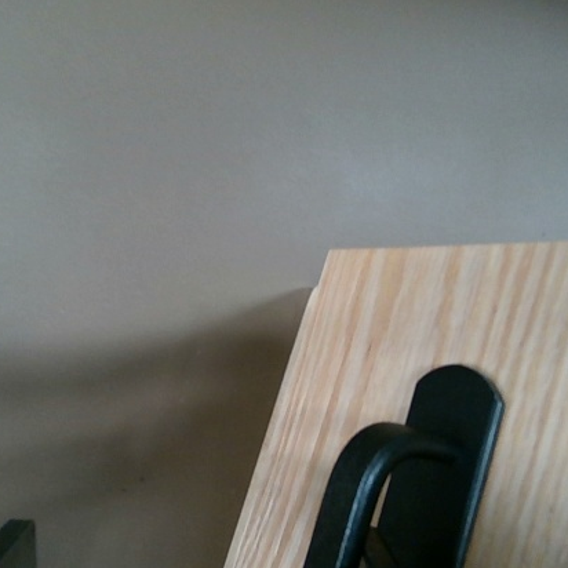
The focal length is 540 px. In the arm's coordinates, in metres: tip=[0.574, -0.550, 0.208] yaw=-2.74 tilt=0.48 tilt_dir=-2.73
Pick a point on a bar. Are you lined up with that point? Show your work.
Bar: at (339, 546)
Where the gripper would land: (59, 370)
Error right in the picture ≈ 0.023 m
Error up in the picture ≈ 0.002 m
Picture right, in the arm's axes = (cos(yaw), sin(yaw)) = (cos(-2.74), sin(-2.74)) = (-0.920, -0.391)
Picture up, in the arm's axes = (-sin(yaw), cos(yaw)) = (0.391, -0.920)
Move = error right × picture right + error up × picture up = 0.023 × (-0.920, -0.391) + 0.002 × (0.391, -0.920) = (-0.020, -0.011) m
New position = tip + move = (0.574, -0.550) + (-0.020, -0.011) = (0.554, -0.561) m
Length of the move = √((-0.020)² + (-0.011)²) = 0.023 m
Lined up (within 0.02 m)? 0.023 ≥ 0.02, so no
